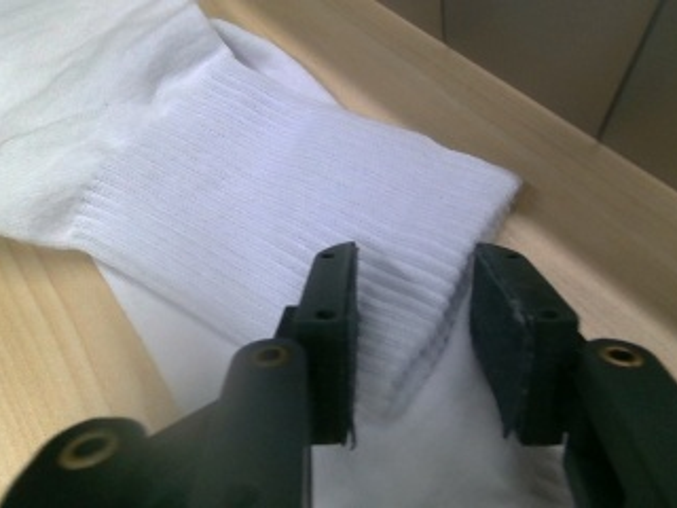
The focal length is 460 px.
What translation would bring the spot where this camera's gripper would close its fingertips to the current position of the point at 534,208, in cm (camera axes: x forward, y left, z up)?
(0.8, -3.4, 1.9)

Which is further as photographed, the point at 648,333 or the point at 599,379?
the point at 648,333

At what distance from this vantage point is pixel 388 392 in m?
0.099

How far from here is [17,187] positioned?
0.141 m

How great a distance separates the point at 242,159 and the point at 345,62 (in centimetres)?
5.6

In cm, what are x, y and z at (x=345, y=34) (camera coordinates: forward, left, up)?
(16.1, -0.3, 7.7)

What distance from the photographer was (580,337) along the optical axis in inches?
2.68

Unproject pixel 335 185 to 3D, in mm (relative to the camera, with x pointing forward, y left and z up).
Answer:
(111, 1, 16)

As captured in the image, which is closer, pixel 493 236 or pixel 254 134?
pixel 493 236

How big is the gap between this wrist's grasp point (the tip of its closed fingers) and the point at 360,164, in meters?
0.031

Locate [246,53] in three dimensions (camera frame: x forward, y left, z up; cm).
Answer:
(15.9, 3.1, 6.8)

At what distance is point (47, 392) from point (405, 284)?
10.0 centimetres

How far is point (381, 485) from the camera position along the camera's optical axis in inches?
3.95

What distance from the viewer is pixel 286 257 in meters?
0.105

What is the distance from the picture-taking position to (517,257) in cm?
8.6

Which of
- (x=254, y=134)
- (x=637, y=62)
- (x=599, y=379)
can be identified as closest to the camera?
(x=599, y=379)

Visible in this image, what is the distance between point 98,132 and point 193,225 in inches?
1.85

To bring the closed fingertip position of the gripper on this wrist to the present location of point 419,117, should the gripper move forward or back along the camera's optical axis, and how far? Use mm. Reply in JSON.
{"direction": "forward", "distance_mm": 28}

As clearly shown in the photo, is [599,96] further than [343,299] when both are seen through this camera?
Yes

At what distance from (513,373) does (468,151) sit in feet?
0.253

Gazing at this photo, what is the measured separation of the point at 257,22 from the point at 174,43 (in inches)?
1.40

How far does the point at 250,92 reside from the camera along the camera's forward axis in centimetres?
14.3

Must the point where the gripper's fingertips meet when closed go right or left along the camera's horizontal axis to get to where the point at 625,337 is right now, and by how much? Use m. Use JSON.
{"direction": "right", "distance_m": 0.048}

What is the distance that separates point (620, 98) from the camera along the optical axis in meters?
0.105

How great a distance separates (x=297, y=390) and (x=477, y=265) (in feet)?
0.150

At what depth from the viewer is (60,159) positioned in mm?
144

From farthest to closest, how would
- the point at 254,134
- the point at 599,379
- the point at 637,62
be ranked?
1. the point at 254,134
2. the point at 637,62
3. the point at 599,379
